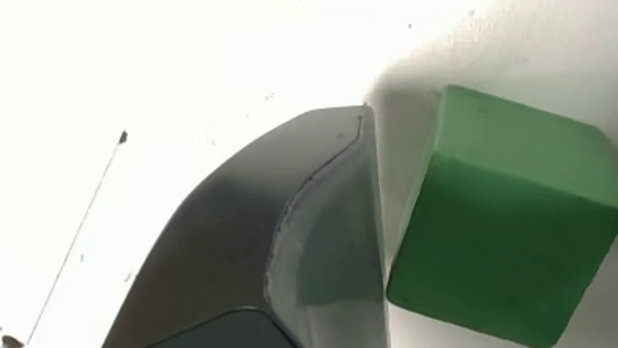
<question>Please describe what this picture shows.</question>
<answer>A dark gripper finger is positioned beside a green block on a white, slightly marked surface.</answer>
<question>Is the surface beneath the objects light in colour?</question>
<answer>Yes, it is.</answer>
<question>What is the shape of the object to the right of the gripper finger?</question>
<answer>A cube with rounded edges.</answer>
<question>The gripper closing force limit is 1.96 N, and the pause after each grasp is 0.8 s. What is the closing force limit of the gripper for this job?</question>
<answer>The closing force limit of the gripper is 1.96 N.</answer>
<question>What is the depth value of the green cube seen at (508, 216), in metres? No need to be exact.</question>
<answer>around 0.12 metres</answer>
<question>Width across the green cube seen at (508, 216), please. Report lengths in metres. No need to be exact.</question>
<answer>around 0.04 metres</answer>
